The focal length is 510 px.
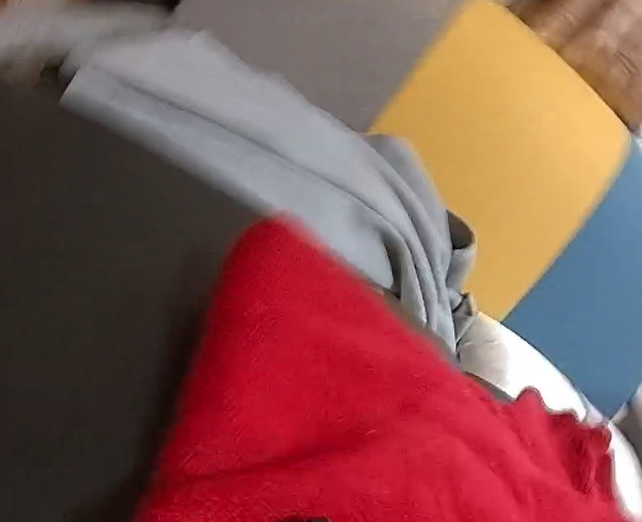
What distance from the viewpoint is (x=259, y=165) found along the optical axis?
538 mm

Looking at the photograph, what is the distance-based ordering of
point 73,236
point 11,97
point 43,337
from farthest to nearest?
1. point 11,97
2. point 73,236
3. point 43,337

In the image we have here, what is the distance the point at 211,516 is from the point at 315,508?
0.097ft

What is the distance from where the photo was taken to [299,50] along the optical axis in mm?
775

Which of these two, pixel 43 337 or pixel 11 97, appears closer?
pixel 43 337

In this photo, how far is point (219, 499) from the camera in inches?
4.24

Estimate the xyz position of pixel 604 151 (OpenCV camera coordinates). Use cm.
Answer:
(51.4, -22.8, 81.0)

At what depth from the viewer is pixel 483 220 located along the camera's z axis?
829 mm

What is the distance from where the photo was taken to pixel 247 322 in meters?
0.170

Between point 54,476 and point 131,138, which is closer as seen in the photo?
point 54,476

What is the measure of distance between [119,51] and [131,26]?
4.65 inches

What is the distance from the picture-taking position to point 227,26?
0.769 m

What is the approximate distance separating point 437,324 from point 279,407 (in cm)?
53.9

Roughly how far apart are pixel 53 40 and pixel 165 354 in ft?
1.562

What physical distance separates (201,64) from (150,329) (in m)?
0.531

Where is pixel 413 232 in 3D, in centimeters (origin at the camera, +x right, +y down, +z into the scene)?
(11.6, -3.9, 64.0)

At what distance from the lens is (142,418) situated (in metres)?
0.151

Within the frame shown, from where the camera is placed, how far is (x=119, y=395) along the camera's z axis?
153 millimetres

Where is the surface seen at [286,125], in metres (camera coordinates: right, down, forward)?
(-0.038, -0.171, 0.620)

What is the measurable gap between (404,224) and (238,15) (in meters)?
0.448

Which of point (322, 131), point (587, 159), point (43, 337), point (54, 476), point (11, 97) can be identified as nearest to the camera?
point (54, 476)

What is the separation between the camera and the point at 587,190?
820 millimetres
